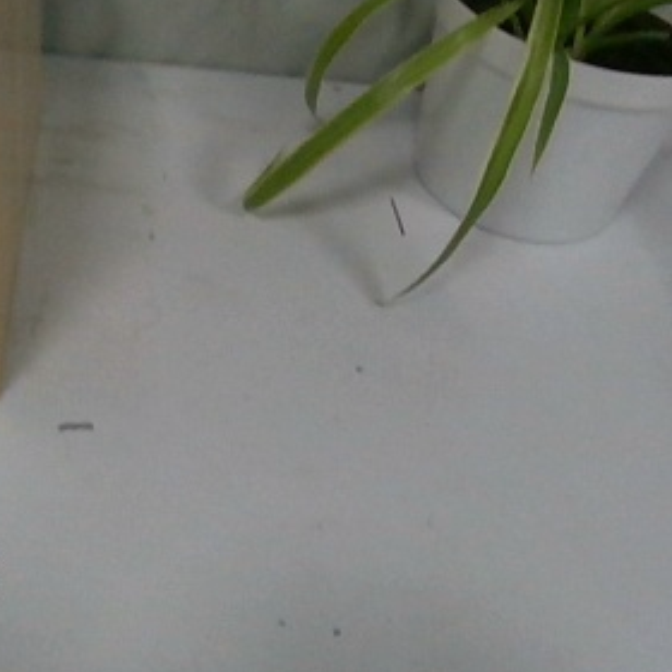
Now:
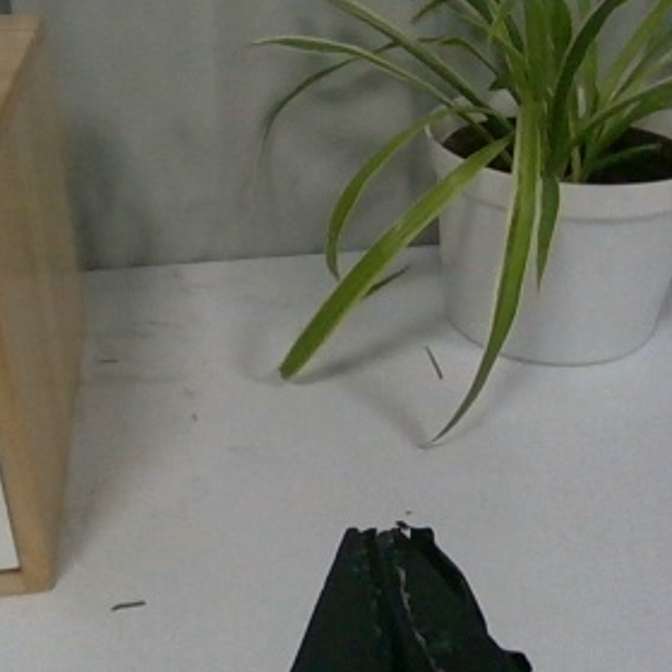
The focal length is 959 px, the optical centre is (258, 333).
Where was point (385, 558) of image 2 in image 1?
on the gripper
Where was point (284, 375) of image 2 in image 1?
[247, 206]
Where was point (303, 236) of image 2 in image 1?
[279, 56]
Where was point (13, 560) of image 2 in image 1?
out of view
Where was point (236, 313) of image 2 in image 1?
[201, 129]
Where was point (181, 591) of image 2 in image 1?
[128, 419]
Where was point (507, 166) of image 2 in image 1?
[518, 31]
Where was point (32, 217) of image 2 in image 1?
[18, 2]
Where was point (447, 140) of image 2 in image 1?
out of view
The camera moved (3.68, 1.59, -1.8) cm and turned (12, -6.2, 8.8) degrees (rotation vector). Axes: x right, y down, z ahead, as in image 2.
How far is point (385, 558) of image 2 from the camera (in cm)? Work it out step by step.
In image 1: it moves with the camera, so can't triangulate
Estimated depth ≈ 9.3 cm
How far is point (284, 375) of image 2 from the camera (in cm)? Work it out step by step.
In image 1: (247, 206)
Lens distortion: small
With the camera's turn undone = (247, 206) rotated by (-12, 6.2, -8.8) degrees = (347, 402)
Shift in x = 347 − 284 = 63 px
Pixels from centre = 347 − 258 = 89 px
Depth = (focal length × move right − pixels from centre × move ahead) / shift = (959 × 3.68 − 89 × (-1.8)) / 63 = (3529.12 − (-160.2)) / 63 = 3689.32 / 63 = 58.6 cm
